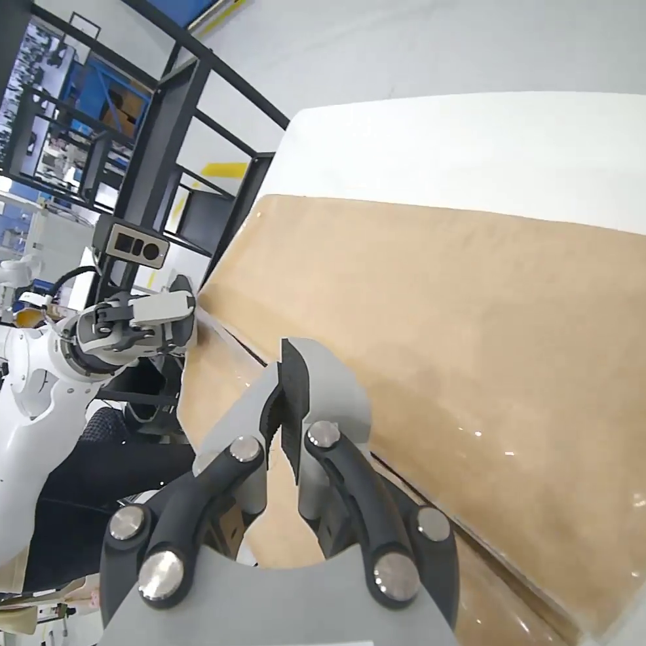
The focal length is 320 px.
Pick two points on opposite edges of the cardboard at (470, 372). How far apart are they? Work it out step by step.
Physical size ≈ 12.5 cm
Edges: (391, 466), (595, 227)
Apparent size = sqrt((595 - 391)^2 + (466 - 227)^2) = 314 px
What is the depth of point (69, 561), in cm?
64.9
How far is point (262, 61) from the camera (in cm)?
206.8
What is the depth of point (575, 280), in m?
0.113
